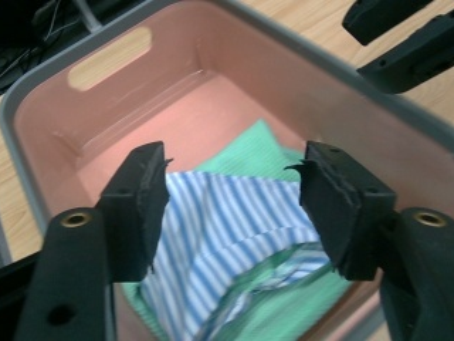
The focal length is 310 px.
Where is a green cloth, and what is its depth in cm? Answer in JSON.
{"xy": [278, 318], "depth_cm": 19.2}
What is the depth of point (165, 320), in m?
0.18
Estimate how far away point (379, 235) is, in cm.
7.6
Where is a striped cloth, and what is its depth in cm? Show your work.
Pixel: (234, 220)
Endpoints: (229, 321), (243, 177)
Size in pixels = √((243 − 229)² + (321 − 177)²) = 145 px
True size ≈ 9.5 cm
Depth = focal length × true size ÷ size in pixels = 310 × 9.5 ÷ 145 = 20.3 cm
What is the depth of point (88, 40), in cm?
24.9
